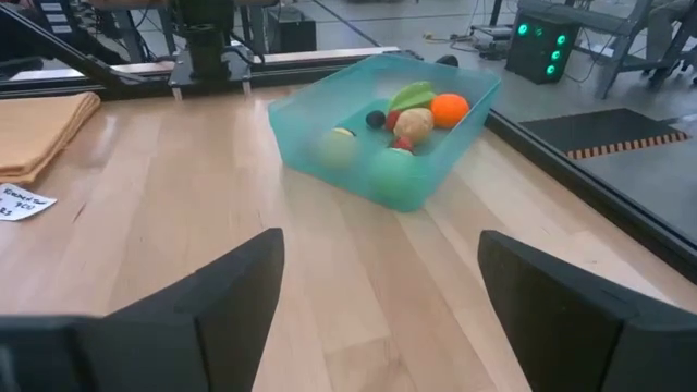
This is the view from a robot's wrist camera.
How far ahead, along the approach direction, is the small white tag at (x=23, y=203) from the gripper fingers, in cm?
21.3 cm
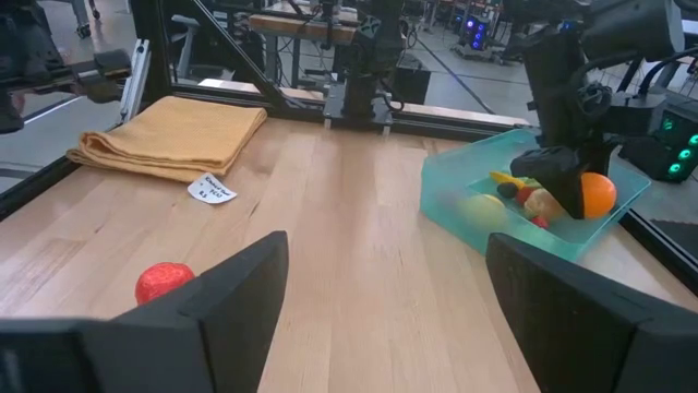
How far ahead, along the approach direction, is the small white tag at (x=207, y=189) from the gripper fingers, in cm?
29.6 cm
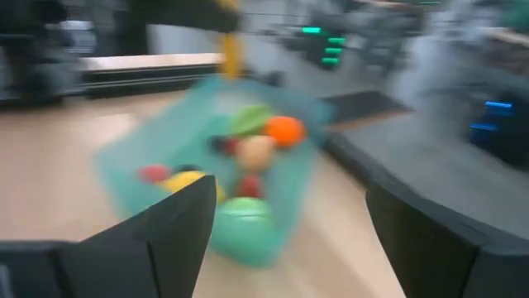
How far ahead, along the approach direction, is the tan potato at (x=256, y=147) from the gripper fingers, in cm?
22.2 cm
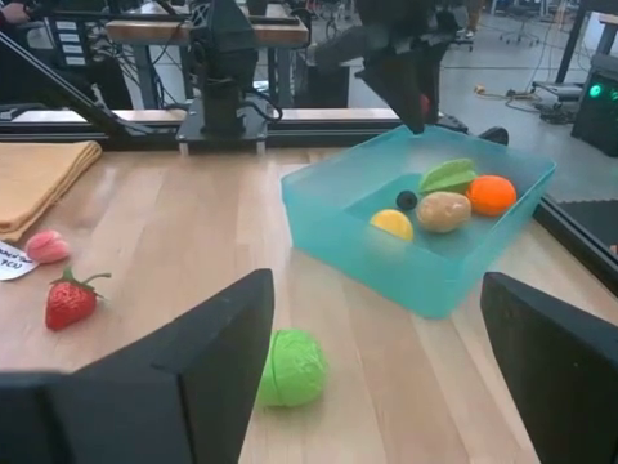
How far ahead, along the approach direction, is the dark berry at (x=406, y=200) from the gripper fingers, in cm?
35.3 cm
